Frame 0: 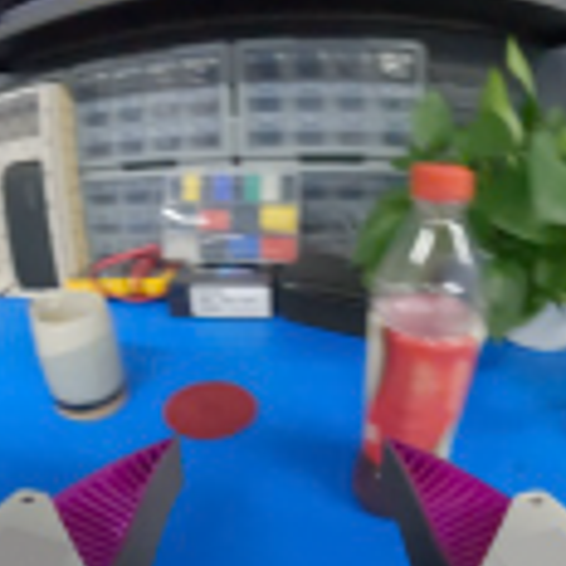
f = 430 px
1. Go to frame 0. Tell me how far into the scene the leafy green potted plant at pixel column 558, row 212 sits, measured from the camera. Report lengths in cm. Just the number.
24.4
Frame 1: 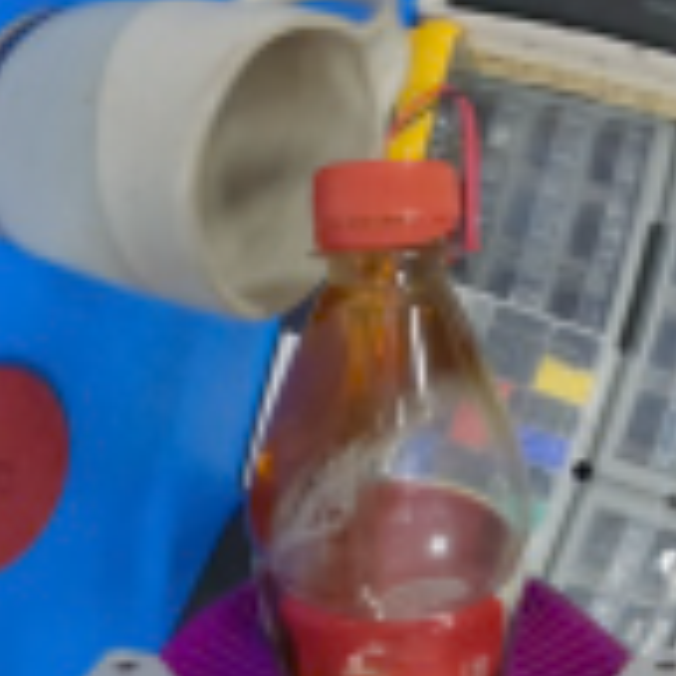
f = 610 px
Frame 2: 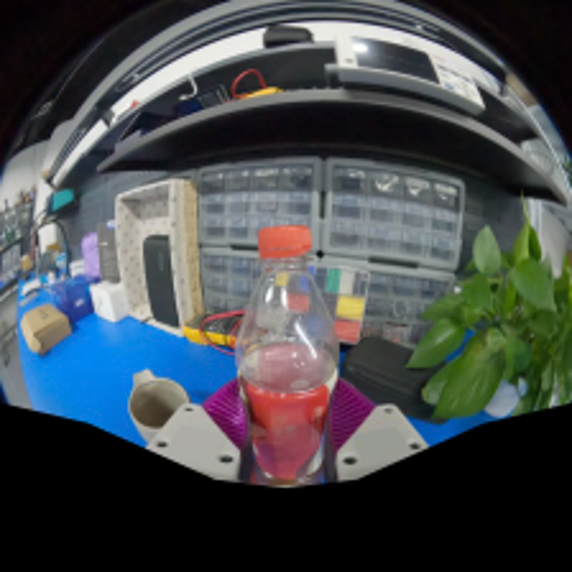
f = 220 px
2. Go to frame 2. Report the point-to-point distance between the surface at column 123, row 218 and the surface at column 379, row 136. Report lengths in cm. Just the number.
64.2
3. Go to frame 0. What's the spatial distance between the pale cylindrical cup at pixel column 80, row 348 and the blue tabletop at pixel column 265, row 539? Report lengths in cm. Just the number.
22.1
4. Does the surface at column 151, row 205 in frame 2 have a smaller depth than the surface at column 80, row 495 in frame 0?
No.
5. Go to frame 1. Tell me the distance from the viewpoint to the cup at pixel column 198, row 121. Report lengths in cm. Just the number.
10.6
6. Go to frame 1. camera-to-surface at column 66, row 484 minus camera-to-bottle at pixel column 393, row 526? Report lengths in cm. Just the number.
14.5
